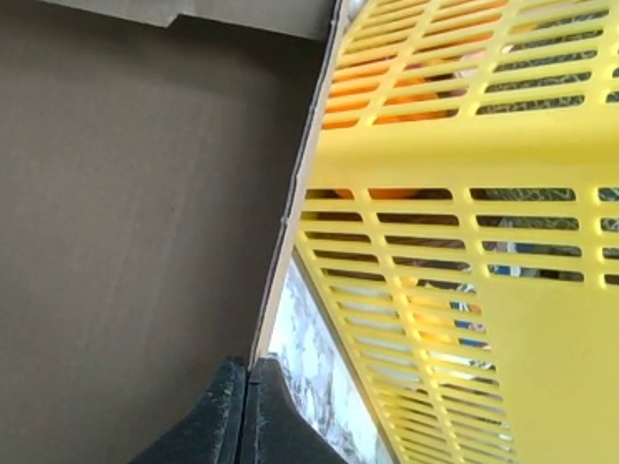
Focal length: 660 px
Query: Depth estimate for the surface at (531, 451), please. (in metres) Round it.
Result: Roughly 0.39m.
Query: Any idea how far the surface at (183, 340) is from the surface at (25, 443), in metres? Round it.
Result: Roughly 0.05m.
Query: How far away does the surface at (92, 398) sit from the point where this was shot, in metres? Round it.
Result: Roughly 0.15m.
